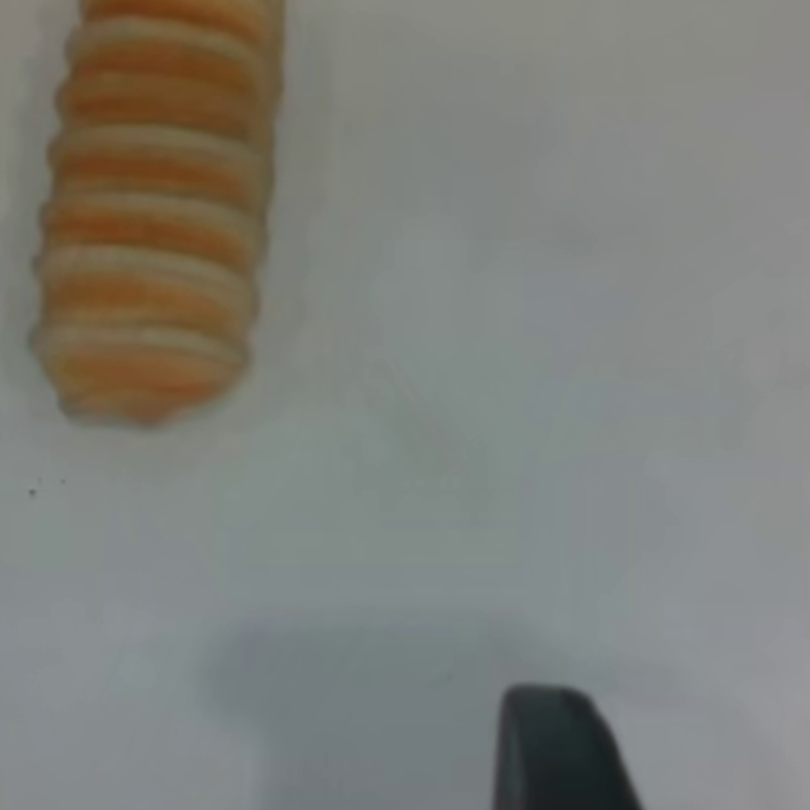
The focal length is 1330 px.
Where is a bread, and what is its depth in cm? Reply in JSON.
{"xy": [158, 167], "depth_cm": 36.3}
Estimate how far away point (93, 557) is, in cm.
38.4
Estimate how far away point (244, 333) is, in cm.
37.1
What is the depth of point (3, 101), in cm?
40.6
